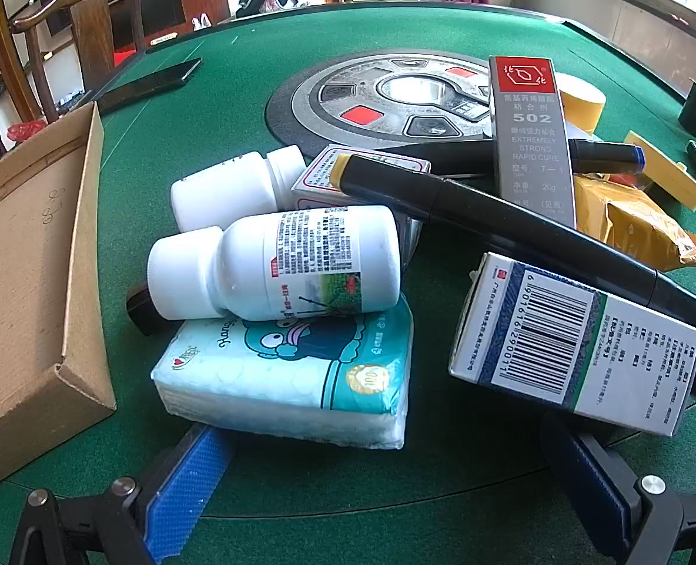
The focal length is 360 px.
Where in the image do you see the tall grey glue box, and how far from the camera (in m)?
(533, 134), 0.122 m

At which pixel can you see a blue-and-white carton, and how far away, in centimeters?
(568,339), 7.7 centimeters

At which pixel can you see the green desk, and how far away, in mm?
(451, 522), 92 mm

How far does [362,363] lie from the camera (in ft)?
0.300

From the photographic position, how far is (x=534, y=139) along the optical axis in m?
0.121

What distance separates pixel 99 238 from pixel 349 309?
18.7cm

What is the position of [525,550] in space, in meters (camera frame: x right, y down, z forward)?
(0.055, 0.086, 0.082)

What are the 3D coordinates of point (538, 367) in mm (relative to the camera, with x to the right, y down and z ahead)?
(46, 21, 78)

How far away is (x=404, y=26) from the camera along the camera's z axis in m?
0.388

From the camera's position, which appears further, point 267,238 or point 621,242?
point 621,242

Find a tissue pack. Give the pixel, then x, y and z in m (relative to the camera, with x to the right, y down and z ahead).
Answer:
[285,375], at (-0.017, 0.024, 0.091)

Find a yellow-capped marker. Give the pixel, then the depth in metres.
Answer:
[509, 234], 0.098 metres

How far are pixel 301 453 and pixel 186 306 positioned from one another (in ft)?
0.199

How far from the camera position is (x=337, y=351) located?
9.6cm

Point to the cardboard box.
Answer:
(9,286)

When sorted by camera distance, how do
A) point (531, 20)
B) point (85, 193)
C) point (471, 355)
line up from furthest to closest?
point (531, 20) → point (85, 193) → point (471, 355)

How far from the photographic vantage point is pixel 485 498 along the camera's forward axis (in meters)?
0.095

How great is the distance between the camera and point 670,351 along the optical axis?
6.7 centimetres

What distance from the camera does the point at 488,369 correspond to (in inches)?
3.20

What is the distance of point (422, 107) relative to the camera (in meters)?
0.236

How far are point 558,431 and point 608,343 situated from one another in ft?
0.103

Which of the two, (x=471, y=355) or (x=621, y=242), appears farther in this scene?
(x=621, y=242)

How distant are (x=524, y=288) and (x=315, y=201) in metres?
0.077
